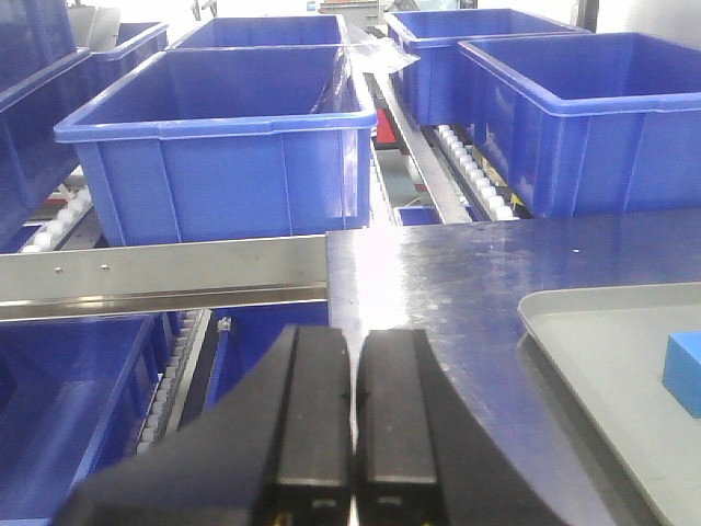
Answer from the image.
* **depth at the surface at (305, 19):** 138 centimeters
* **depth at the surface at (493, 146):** 85 centimeters
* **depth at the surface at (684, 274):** 50 centimeters
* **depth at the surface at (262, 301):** 70 centimeters
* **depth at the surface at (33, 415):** 118 centimeters
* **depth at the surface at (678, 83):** 88 centimeters
